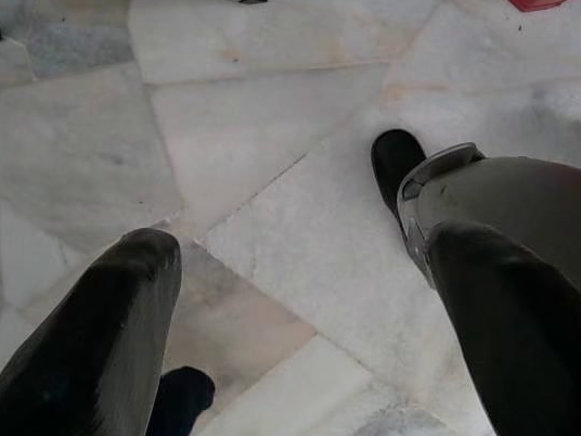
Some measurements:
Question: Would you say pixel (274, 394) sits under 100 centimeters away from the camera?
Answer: yes

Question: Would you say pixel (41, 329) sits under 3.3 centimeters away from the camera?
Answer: no

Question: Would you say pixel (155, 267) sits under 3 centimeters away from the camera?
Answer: no

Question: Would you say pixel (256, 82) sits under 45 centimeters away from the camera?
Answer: no

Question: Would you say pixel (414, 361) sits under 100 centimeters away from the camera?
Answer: yes

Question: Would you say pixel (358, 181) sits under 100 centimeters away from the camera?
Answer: yes

